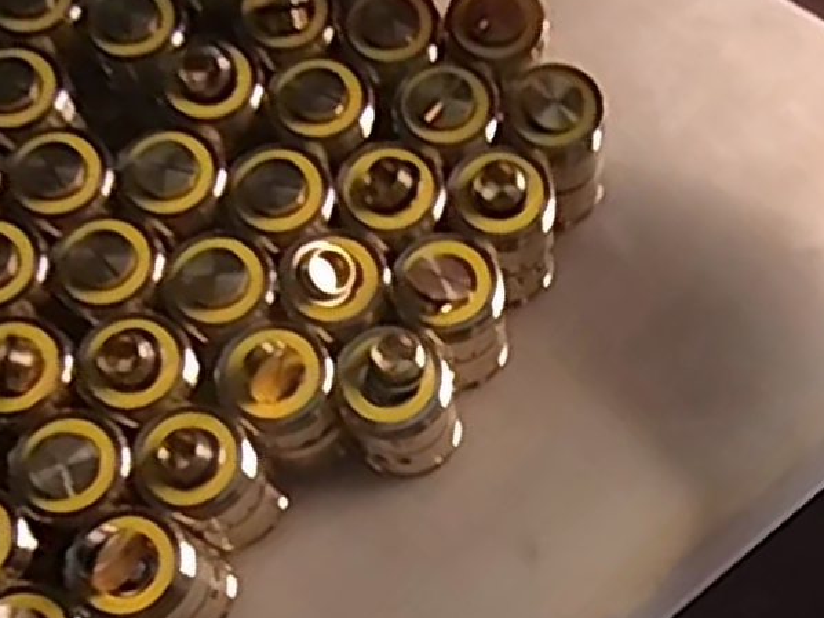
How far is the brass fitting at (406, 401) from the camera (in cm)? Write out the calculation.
Edges: (397, 325), (397, 477)
Real span: about 5.4 cm
Apparent span = 477 - 325 = 152 px
Focal length: about 1100 px
Depth = focal length * real span / apparent span = 1100 * 5.4 / 152 = 39.1 cm
